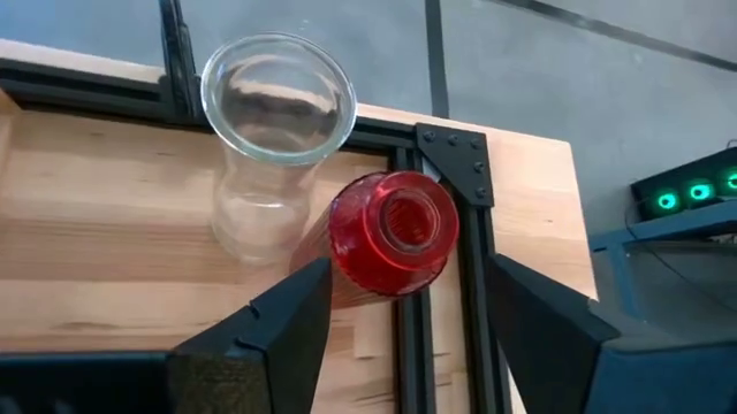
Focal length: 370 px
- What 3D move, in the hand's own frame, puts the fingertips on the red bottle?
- 0.8 cm to the left / 1.3 cm up / 0.0 cm forward.
